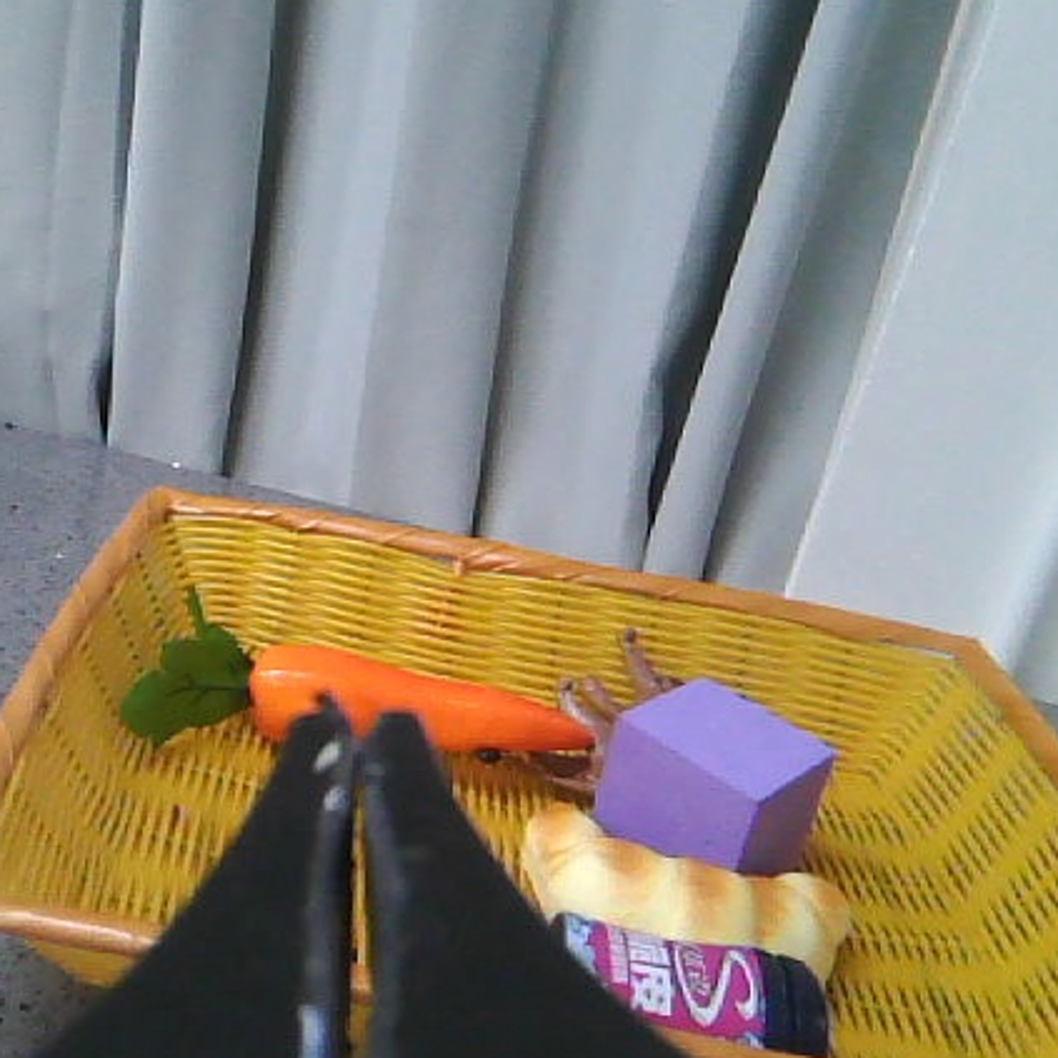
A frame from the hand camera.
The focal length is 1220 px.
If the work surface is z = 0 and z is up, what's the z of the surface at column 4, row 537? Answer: roughly 0 mm
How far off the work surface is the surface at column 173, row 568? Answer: roughly 40 mm
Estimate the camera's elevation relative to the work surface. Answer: roughly 316 mm
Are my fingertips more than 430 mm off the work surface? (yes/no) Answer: no
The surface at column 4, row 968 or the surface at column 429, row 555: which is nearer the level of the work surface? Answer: the surface at column 4, row 968
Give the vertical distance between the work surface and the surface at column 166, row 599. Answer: roughly 34 mm
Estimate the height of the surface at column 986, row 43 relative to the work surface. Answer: roughly 324 mm
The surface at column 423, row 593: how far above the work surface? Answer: roughly 45 mm
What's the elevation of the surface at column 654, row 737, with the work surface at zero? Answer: roughly 67 mm
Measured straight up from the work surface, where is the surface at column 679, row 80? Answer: roughly 281 mm
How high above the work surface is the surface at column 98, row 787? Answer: roughly 23 mm
